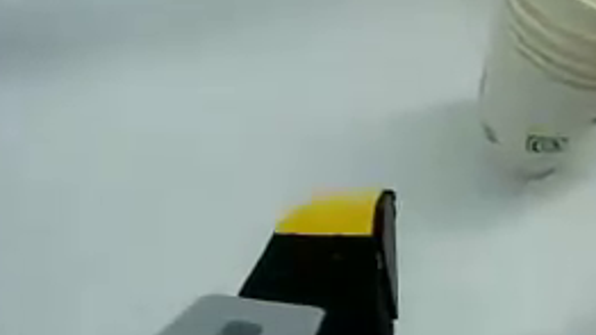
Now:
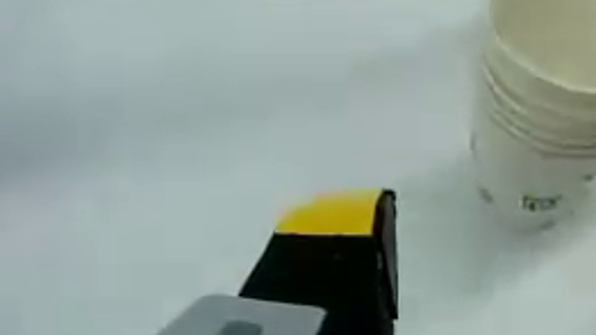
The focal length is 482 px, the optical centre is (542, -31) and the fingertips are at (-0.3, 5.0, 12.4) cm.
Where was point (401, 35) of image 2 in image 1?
out of view
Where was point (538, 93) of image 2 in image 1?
[562, 15]
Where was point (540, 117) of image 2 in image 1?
[559, 39]
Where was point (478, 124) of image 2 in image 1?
[491, 60]
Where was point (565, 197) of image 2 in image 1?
[571, 140]
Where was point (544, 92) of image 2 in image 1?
[569, 13]
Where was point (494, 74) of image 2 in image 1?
out of view
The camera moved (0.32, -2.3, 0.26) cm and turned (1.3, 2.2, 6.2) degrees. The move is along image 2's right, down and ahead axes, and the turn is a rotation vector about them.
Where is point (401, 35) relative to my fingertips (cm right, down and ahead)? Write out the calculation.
Same point in image 1: out of view, so can't triangulate
Depth by eye ~ 31.6 cm
Right of the camera ~ -9.6 cm
Down from the camera ~ 4.5 cm
From the fingertips = (right, down, depth) - fingertips = (-9.6, 4.5, 31.6) - (-0.3, 5.0, 12.4) = (-9.3, -0.5, 19.2) cm
Would the fingertips close on that exact spot? no
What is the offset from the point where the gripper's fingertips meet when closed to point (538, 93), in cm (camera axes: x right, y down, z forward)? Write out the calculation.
Same point in image 1: (562, 15)
Lens distortion: small
Corrected for the turn = (562, 15) rotated by (-1.3, -2.2, -6.2) degrees = (549, 25)
Disparity in y = 25 - 93 = -68 px
Pixels from centre = 25 - (-31) = 56 px
Depth = (focal length * move down - pixels from centre * move ahead) / disparity = (482 * (-2.3) - 56 * 0.26) / (-68) = (-1108.6 - 14.56) / (-68) = -1123.16 / (-68) = 16.5 cm
Right of the camera ~ -0.1 cm
Down from the camera ~ 4.4 cm
From the fingertips = (right, down, depth) - fingertips = (-0.1, 4.4, 16.5) - (-0.3, 5.0, 12.4) = (0.2, -0.6, 4.1) cm
Would the fingertips close on that exact spot? no
